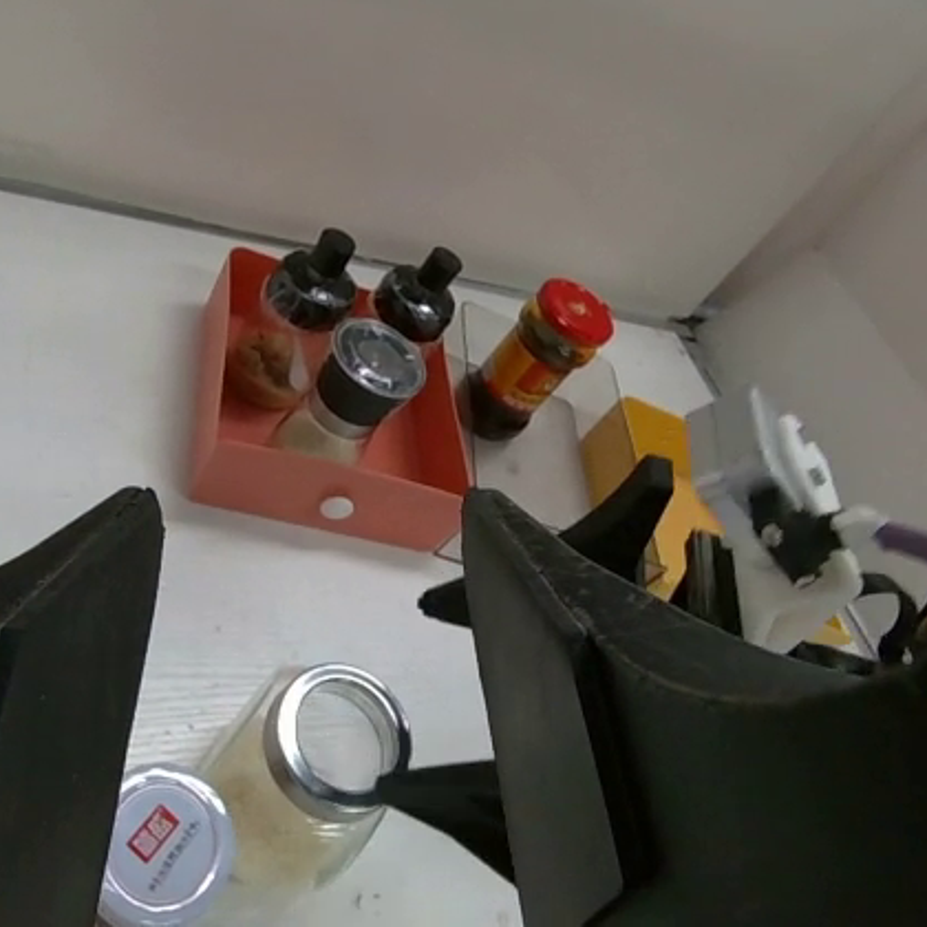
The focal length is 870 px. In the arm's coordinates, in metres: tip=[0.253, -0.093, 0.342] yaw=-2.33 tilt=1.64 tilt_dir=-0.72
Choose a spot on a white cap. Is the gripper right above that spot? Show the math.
White cap: at (166, 850)
Spot straight below the gripper: below the image
Offset right in the image ≈ 0.042 m
Offset up in the image ≈ 0.012 m
Image right, in the arm's axes = (cos(yaw), sin(yaw)) = (cos(-2.33), sin(-2.33)) = (-0.688, -0.725)
Image up, in the arm's axes = (-sin(yaw), cos(yaw)) = (0.725, -0.688)
Move = offset right × image right + offset up × image up = 0.042 × (-0.688, -0.725) + 0.012 × (0.725, -0.688) = (-0.020, -0.039) m
New position = tip + move = (0.253, -0.093) + (-0.020, -0.039) = (0.233, -0.132) m
Distance to move = √((-0.020)² + (-0.039)²) = 0.044 m
Lined up (within 0.02 m)? 0.044 ≥ 0.02, so no
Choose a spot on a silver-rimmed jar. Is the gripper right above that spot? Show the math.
Silver-rimmed jar: at (321, 762)
Spot straight below the gripper: below the image
Offset right in the image ≈ 0.104 m
Offset up in the image ≈ 0.055 m
Image right, in the arm's axes = (cos(yaw), sin(yaw)) = (cos(-2.33), sin(-2.33)) = (-0.688, -0.725)
Image up, in the arm's axes = (-sin(yaw), cos(yaw)) = (0.725, -0.688)
Move = offset right × image right + offset up × image up = 0.104 × (-0.688, -0.725) + 0.055 × (0.725, -0.688) = (-0.032, -0.113) m
New position = tip + move = (0.253, -0.093) + (-0.032, -0.113) = (0.221, -0.206) m
Distance to move = √((-0.032)² + (-0.113)²) = 0.117 m
Lined up (within 0.02 m)? 0.117 ≥ 0.02, so no
